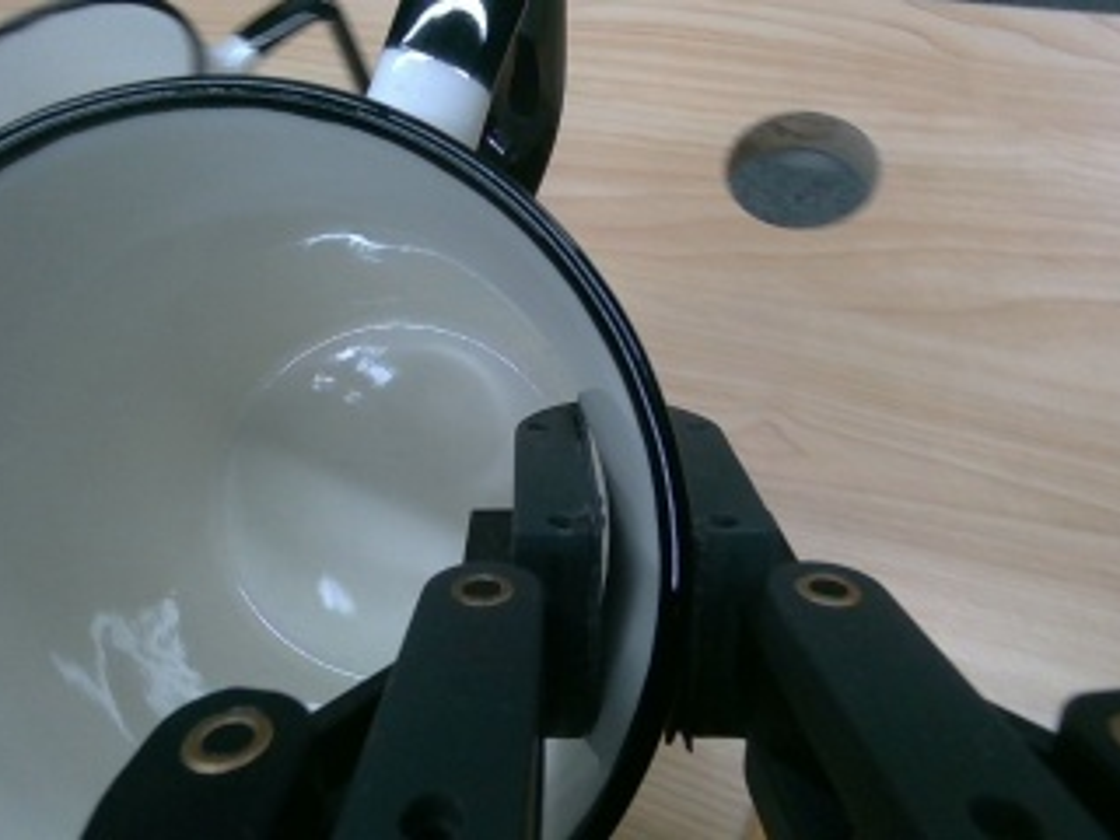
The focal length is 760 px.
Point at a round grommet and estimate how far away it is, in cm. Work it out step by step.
Location: (803, 169)
Edge pixels: (726, 171), (880, 171)
Span in the image = 880 - 726 = 154 px
Real span ≈ 4.9 cm
Distance = focal length · real span / span in the image = 760 · 4.9 / 154 = 24.2 cm
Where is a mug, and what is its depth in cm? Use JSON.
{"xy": [243, 456], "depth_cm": 13.7}
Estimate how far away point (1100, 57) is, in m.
0.250
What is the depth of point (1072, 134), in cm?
24.0
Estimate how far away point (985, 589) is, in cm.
19.3
